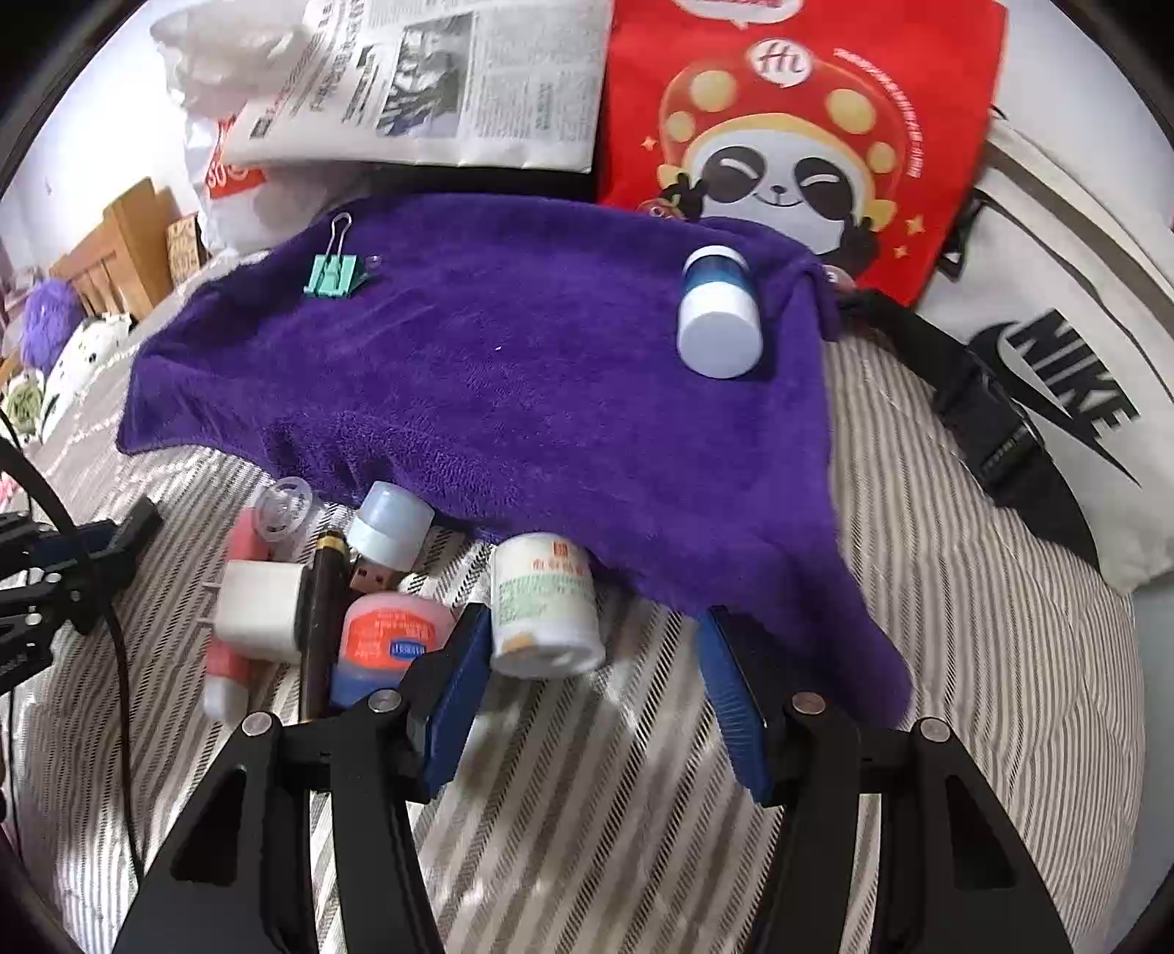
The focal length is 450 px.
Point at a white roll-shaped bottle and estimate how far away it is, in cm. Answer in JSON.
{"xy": [543, 605], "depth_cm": 10.4}
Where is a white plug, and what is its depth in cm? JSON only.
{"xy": [261, 609], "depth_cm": 9.9}
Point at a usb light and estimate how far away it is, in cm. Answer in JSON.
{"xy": [388, 525], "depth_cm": 12.2}
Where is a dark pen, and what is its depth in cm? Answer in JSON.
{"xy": [322, 609], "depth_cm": 10.7}
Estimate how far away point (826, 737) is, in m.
0.06
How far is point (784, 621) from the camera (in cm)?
10.8
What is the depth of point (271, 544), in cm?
13.0
